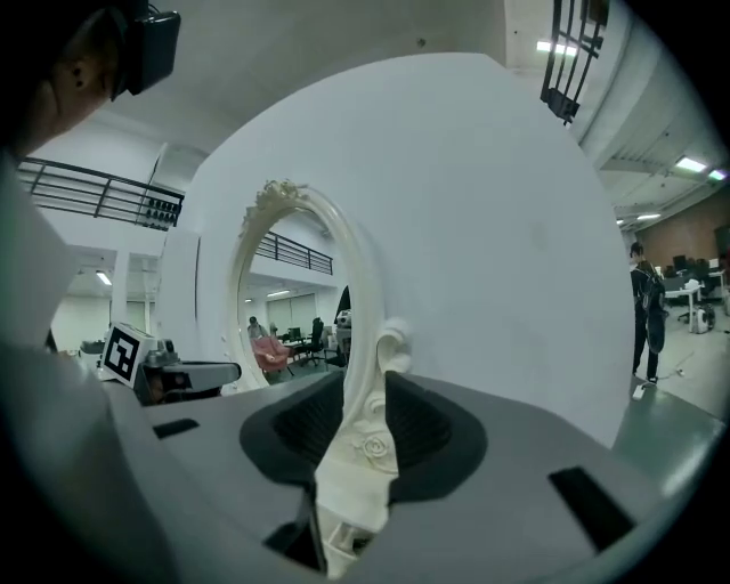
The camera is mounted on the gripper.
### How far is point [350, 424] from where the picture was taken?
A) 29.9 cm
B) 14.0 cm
A)

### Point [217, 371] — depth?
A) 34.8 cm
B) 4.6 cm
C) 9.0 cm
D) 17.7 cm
D)

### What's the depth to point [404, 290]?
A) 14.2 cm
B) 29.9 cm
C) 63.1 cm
B)

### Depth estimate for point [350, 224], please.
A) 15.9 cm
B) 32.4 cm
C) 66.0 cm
B)

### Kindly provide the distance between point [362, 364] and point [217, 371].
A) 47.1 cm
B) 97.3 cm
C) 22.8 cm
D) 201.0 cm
C)

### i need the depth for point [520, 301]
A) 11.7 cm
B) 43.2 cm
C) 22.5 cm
C)

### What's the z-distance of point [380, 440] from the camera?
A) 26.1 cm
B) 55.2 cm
A)

